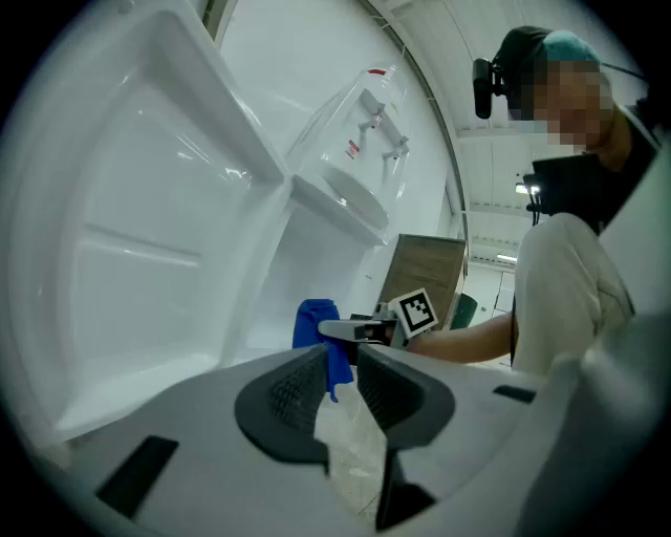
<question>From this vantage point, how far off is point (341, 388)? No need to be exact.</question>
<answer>roughly 14 inches</answer>
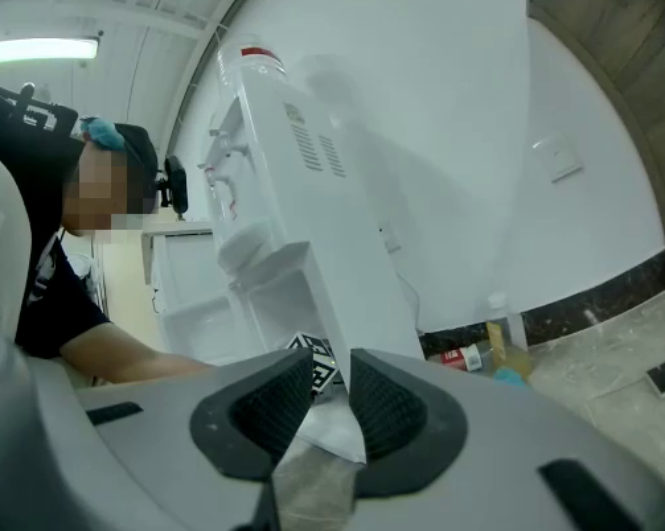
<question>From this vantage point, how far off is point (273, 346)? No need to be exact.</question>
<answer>roughly 19 inches</answer>
